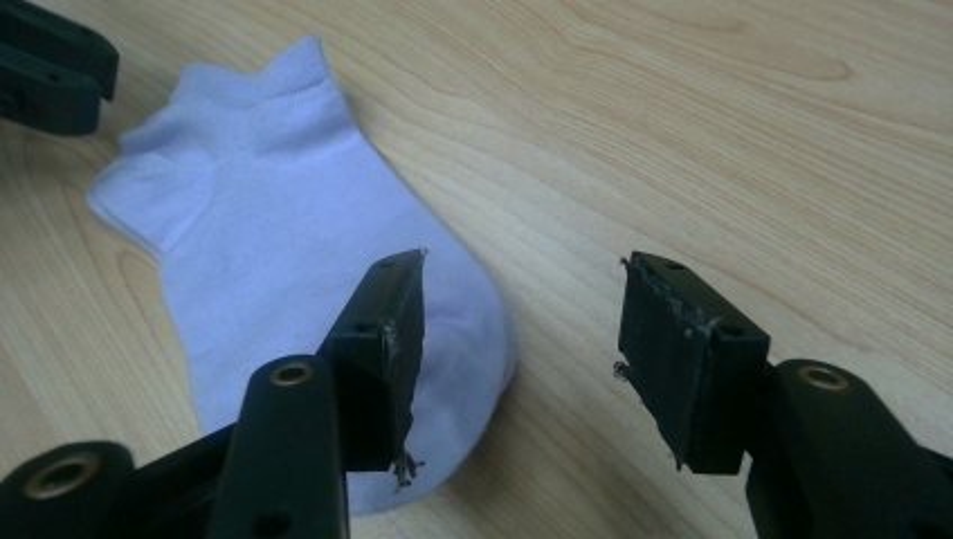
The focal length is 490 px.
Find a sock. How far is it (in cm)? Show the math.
Pixel: (282, 248)
Edge pixels: (186, 368), (418, 198)
Size in the image = sqrt((418 - 186)^2 + (368 - 198)^2) = 288 px
True size: about 9.2 cm
Depth = focal length * true size / size in the image = 490 * 9.2 / 288 = 15.7 cm
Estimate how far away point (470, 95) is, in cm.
19.2
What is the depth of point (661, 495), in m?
0.124
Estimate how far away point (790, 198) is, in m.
0.157
